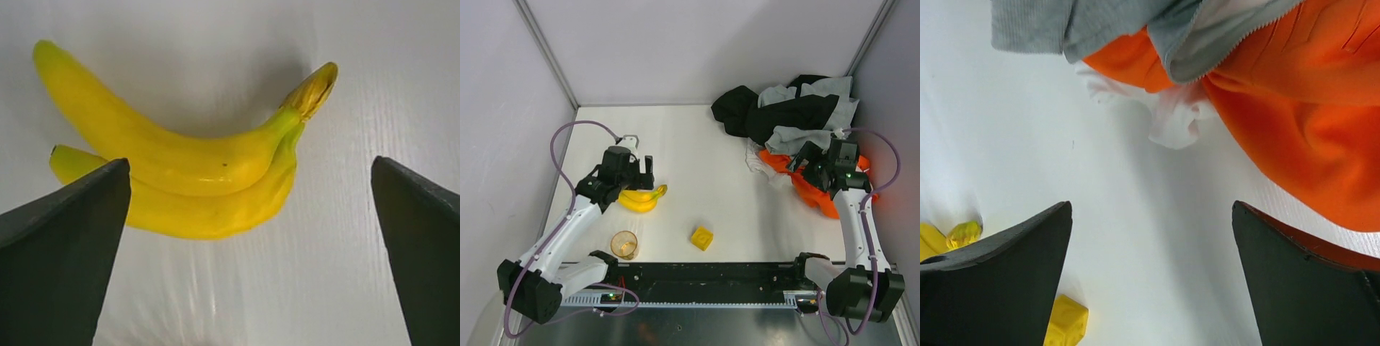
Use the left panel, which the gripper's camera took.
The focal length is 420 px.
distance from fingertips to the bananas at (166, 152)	9.8 centimetres
